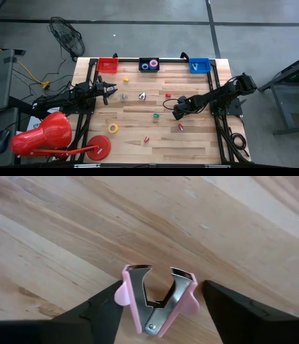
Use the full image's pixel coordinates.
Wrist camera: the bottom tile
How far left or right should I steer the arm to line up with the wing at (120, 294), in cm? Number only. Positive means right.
-2.9

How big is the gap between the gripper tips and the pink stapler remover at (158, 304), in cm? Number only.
1.7

